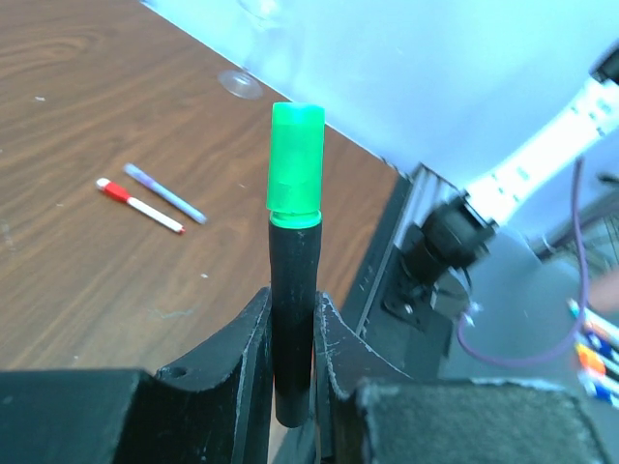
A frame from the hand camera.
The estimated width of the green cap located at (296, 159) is 1.5 cm.
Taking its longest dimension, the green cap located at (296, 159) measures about 3.5 cm.
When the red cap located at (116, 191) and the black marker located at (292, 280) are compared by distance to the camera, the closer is the black marker.
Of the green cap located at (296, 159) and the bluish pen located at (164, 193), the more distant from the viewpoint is the bluish pen.
